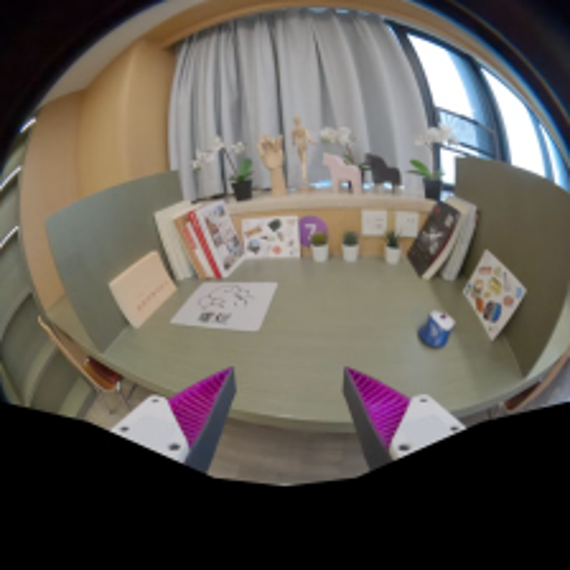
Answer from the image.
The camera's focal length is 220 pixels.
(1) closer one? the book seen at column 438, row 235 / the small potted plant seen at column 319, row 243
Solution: The book
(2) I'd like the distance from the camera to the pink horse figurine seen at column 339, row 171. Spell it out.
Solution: Seventy-one centimetres
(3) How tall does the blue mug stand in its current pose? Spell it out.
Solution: Four centimetres
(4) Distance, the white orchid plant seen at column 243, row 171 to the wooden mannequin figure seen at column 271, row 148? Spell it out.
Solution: Fifteen centimetres
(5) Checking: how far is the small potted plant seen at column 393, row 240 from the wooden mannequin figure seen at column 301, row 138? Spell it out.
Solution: Fifty-two centimetres
